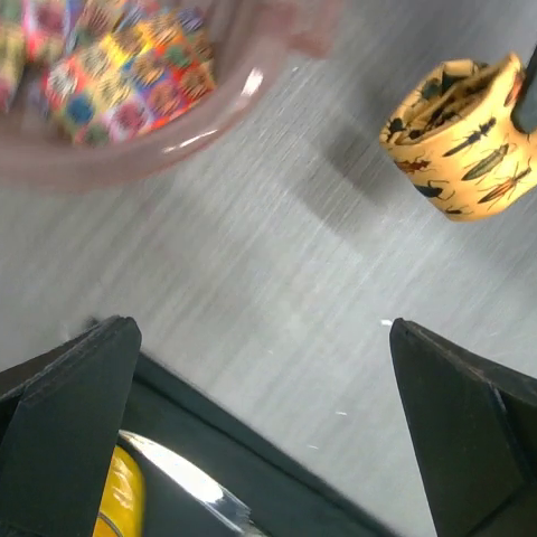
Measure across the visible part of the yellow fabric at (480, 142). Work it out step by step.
Real size ≈ 8.9 cm
Edges: (429, 74), (520, 195)
Size in pixels = √((520 - 429)² + (195 - 74)²) = 151 px
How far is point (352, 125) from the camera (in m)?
0.341
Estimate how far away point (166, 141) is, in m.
0.280
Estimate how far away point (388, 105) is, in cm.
34.7
